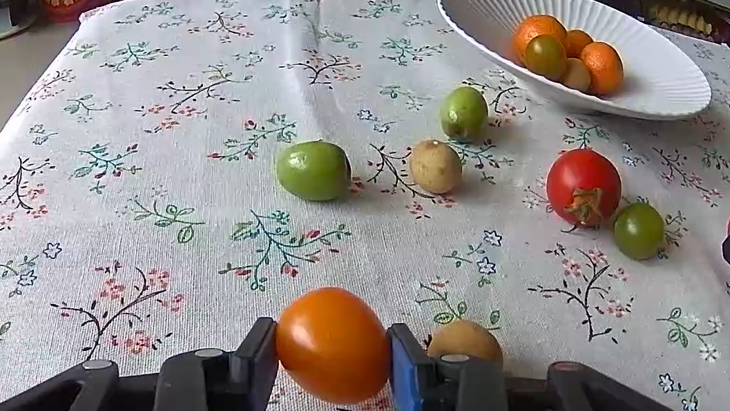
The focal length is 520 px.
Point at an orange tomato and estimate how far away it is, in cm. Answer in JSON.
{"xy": [333, 347], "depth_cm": 13.4}
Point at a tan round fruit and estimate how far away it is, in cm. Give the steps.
Position in the image: (433, 161)
Endpoints: (435, 140), (435, 193)
Span in the image = 193 - 140 = 53 px
Real span ≈ 2.5 cm
Distance from the camera = focal length · real span / span in the image = 520 · 2.5 / 53 = 24.5 cm
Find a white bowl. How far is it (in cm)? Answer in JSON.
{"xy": [663, 83], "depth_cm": 31.1}
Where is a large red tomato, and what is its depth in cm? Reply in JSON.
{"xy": [582, 182], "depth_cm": 21.9}
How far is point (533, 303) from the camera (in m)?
0.201
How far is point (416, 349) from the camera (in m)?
0.120
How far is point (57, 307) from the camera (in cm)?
18.4
